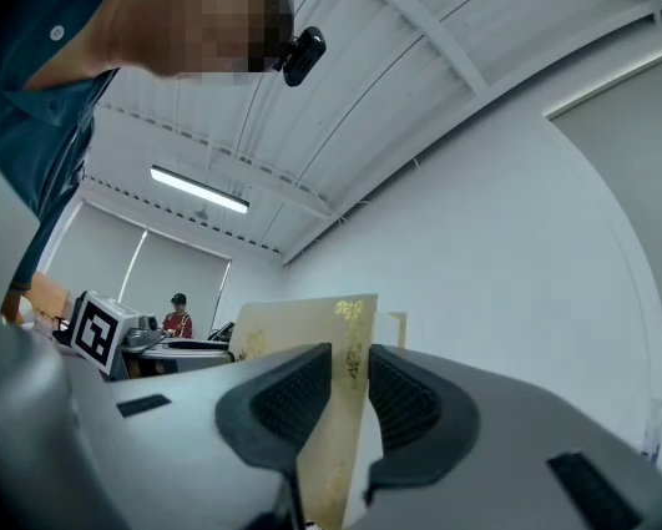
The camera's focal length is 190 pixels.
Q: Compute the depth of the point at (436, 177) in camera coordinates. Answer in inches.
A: 46.0 in
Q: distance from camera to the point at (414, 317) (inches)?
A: 41.5 in
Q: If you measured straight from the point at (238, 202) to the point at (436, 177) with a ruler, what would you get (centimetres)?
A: 189.4 cm
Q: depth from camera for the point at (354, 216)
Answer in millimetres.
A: 2062 mm
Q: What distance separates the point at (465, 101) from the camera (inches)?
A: 32.0 in
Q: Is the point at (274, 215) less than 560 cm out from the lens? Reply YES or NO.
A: YES
